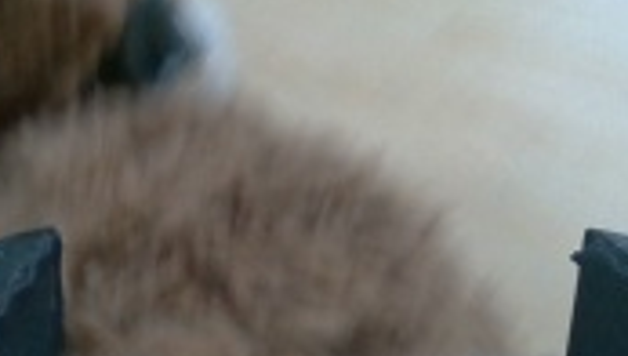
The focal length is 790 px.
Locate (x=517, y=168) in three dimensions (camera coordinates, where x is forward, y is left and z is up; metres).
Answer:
(0.288, -0.071, 0.003)

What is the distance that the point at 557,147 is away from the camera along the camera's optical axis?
0.964 feet

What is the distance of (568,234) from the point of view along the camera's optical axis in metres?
0.26

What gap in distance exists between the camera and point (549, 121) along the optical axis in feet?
1.00

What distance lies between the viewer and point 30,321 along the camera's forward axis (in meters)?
0.08

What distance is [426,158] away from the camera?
301 millimetres

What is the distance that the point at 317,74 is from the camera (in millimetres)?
360

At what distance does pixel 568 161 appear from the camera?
0.938 feet

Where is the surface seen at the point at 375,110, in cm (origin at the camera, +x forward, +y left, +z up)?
(33.0, -2.4, 2.7)

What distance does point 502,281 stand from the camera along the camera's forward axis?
248 millimetres

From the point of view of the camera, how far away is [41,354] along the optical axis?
82mm
